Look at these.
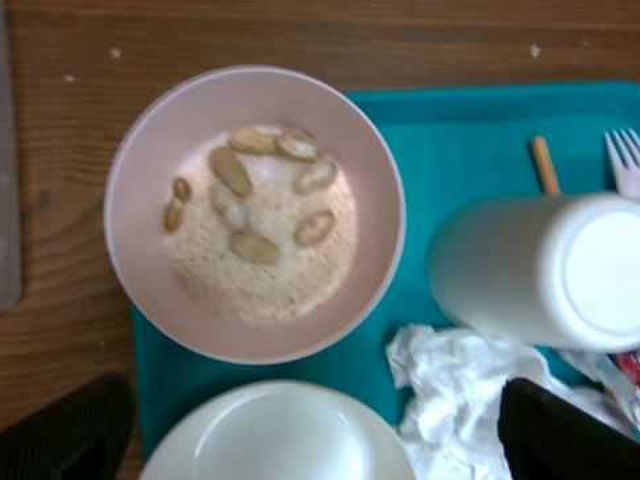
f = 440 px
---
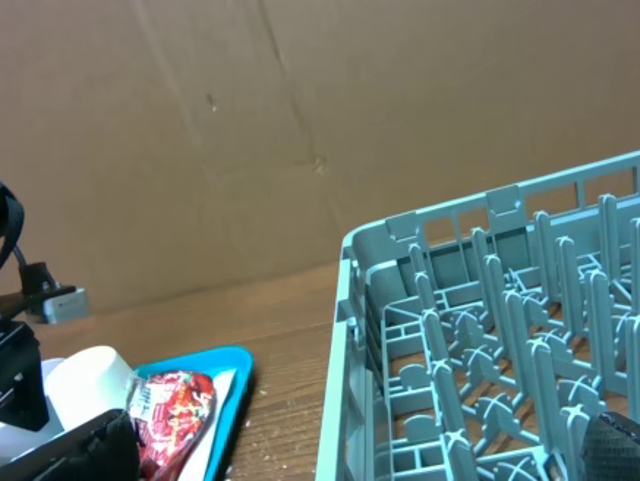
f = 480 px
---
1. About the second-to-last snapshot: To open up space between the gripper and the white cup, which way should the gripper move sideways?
left
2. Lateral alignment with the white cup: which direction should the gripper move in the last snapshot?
left
